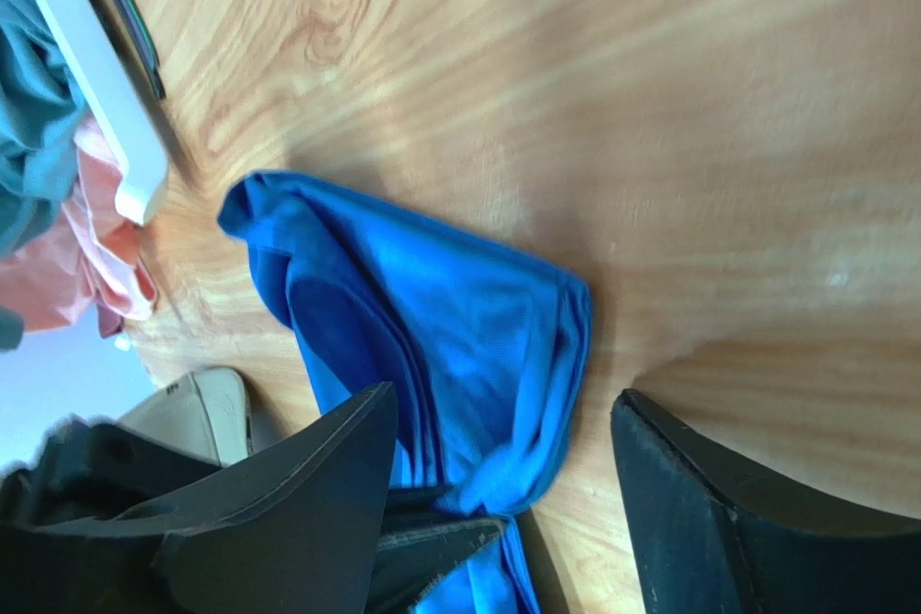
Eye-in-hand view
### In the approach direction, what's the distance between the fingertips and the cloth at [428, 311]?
about 4.2 centimeters

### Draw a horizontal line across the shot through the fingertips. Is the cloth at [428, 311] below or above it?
above

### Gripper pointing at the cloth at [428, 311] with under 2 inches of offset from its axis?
yes

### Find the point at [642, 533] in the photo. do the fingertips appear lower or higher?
higher

